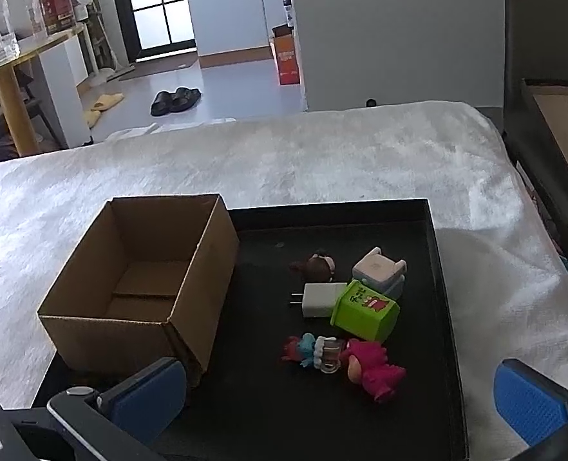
the spot at pixel <189, 420> camera distance - 393mm.
the spot at pixel <313, 90> depth - 1761mm.
black tray pixel - <447, 337>
camera-to-green block distance - 411mm.
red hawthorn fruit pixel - Not in frame.
brown figurine (x, y) - <315, 265>
